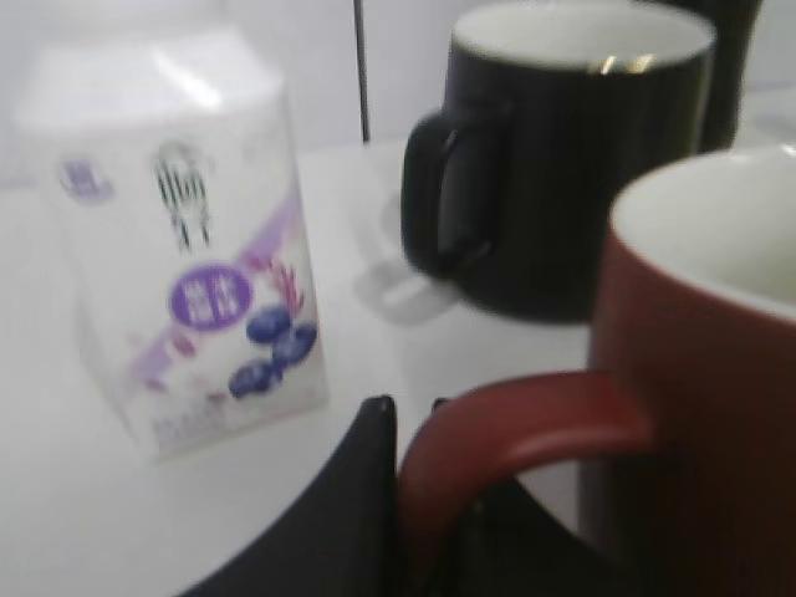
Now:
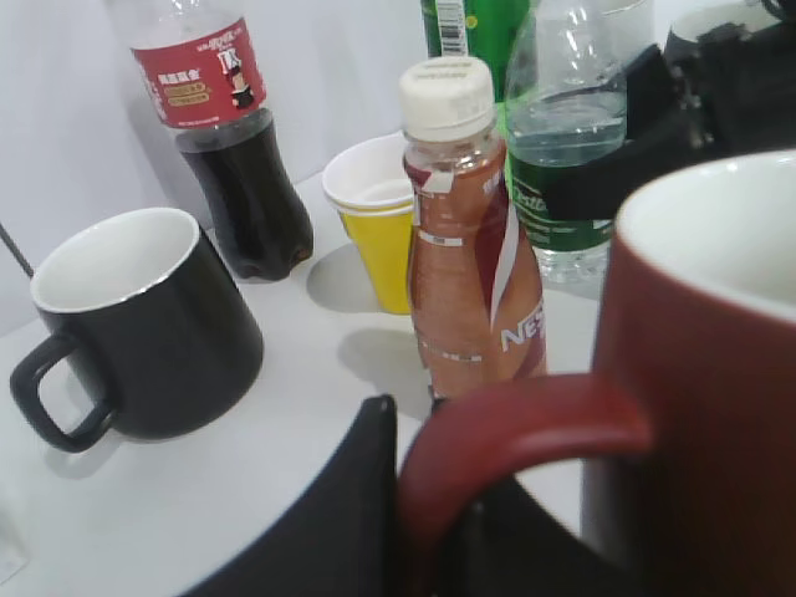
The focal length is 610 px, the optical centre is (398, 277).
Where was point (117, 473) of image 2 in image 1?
[452, 337]
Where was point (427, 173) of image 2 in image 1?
out of view
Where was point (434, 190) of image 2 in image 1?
out of view
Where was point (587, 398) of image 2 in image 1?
on the gripper
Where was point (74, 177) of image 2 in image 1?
out of view
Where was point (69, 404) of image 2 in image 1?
[382, 240]
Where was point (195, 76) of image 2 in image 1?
out of view
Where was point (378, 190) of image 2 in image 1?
out of view
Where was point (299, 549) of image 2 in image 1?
on the gripper
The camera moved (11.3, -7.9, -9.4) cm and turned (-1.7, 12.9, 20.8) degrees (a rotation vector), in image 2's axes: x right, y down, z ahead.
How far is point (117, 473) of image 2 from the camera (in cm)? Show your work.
In image 1: (452, 337)
Lens distortion: small
Without the rotation = (452, 337) rotated by (1.7, -12.9, -20.8) degrees = (332, 321)
Parallax in x = 332 - 117 = 215 px
Pixels from centre = 332 - 398 = -66 px
Depth = (focal length * move right - pixels from centre * move ahead) / parallax = (610 * 11.3 - (-66) * (-9.4)) / 215 = (6893 - 620.4) / 215 = 6272.6 / 215 = 29.2 cm
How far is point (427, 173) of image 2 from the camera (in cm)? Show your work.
In image 1: out of view, so can't triangulate
Depth by eye ~ 20.8 cm
